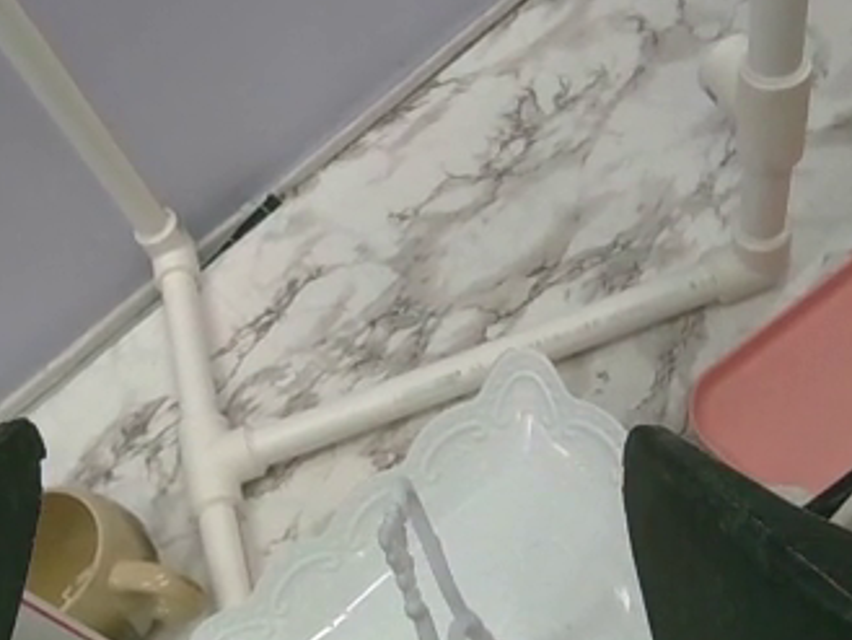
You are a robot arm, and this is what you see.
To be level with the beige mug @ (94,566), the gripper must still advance 6.6 in.
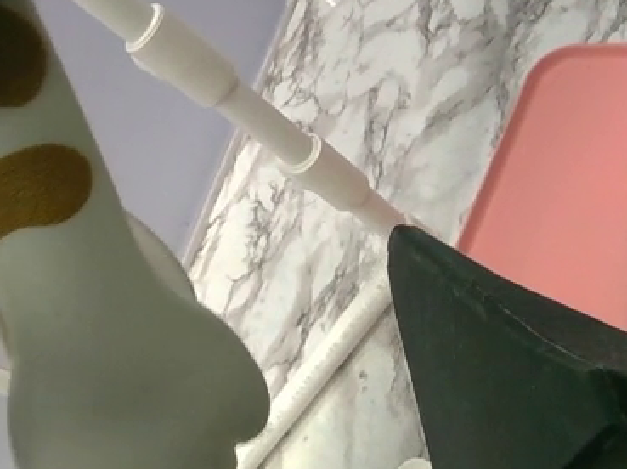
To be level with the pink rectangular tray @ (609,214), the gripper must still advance 7.5 in.
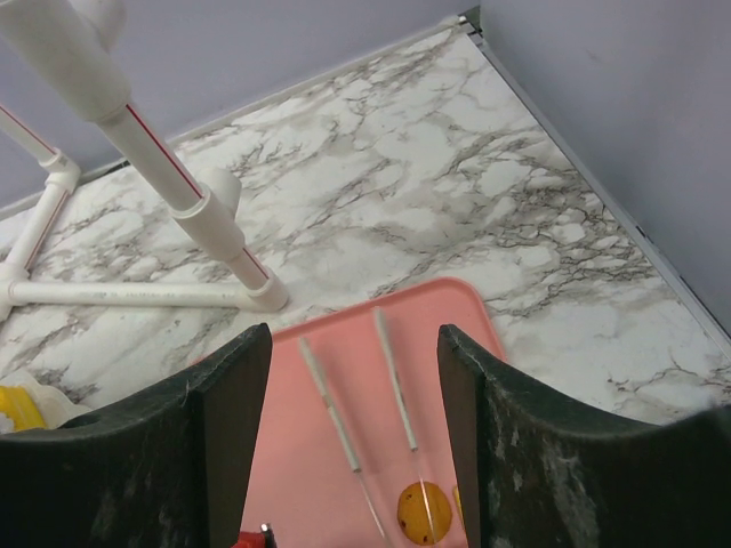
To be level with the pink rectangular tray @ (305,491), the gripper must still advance 0.9 in.
